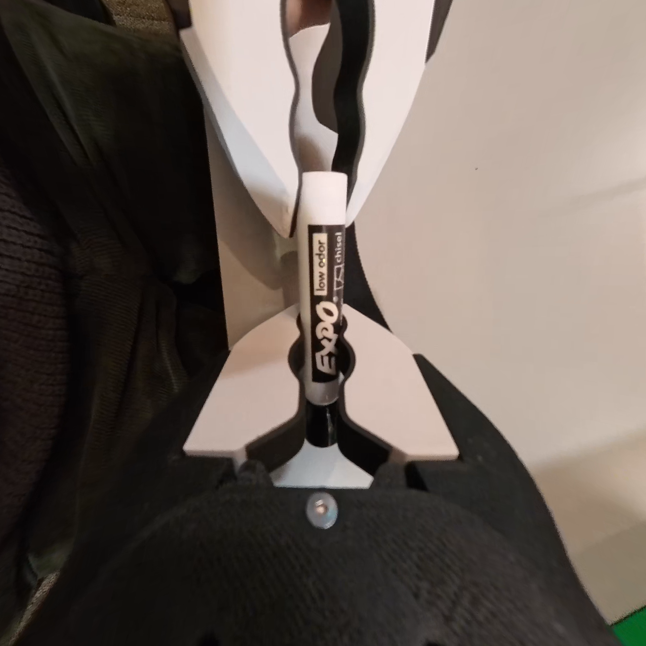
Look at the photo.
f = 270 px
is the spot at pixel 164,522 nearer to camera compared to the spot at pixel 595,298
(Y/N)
Y.
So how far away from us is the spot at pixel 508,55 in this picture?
Approx. 18.5 centimetres.
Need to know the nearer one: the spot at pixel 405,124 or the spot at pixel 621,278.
The spot at pixel 405,124.
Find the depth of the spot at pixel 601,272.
Approx. 20.4 centimetres.
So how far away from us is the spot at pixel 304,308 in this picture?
Approx. 10.6 centimetres.
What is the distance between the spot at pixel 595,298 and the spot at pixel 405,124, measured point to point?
Approx. 18.8 centimetres.
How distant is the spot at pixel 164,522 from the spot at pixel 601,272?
Approx. 29.3 centimetres.
